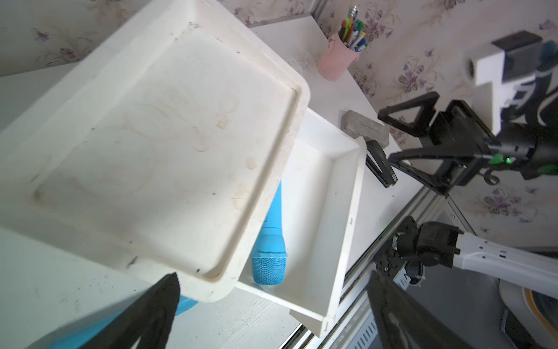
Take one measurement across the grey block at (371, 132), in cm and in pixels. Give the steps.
True span: about 17.1 cm
Edges: (341, 119), (388, 140)
Span in pixels = sqrt((388 - 341)^2 + (140 - 119)^2) = 51 px
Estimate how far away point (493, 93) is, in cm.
20.7
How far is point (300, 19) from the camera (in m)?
0.714
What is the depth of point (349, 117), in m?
0.604
